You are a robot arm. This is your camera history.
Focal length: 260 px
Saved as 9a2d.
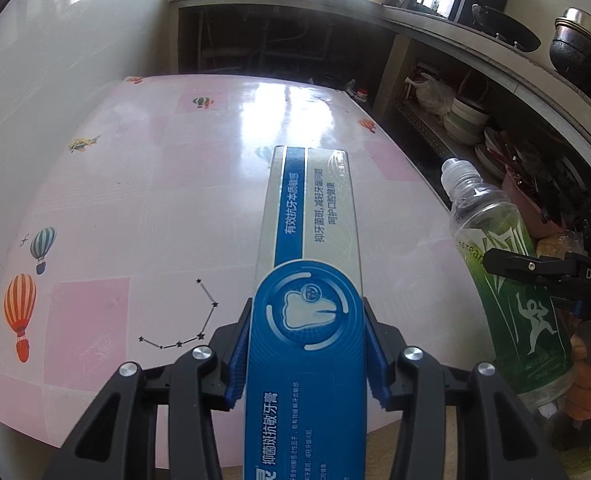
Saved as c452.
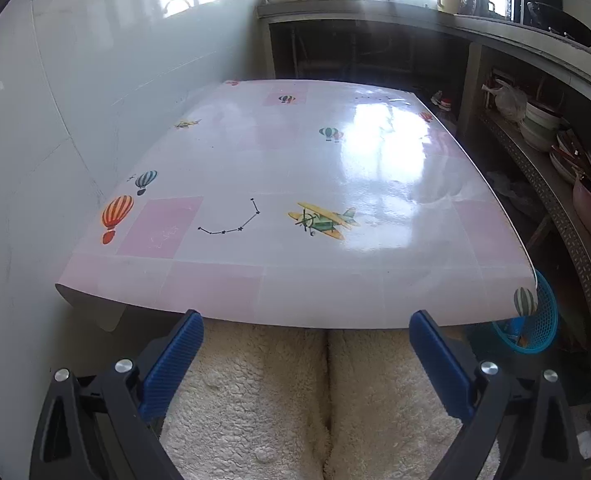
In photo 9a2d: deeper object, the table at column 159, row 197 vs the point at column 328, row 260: the table at column 159, row 197
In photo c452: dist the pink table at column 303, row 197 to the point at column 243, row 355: 0.171 m
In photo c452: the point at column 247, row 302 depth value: 0.198 m
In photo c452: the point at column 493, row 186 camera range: 0.929 m
